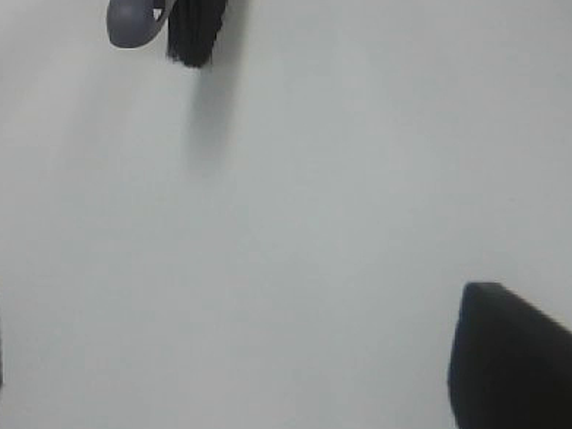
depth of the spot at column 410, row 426 ~0.380 meters
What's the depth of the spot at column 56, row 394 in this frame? ~0.372 meters
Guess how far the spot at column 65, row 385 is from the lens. ~0.375 meters
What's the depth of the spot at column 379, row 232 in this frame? ~0.454 meters
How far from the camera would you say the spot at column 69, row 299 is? ~0.406 meters
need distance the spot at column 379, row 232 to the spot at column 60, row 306 ~0.192 meters
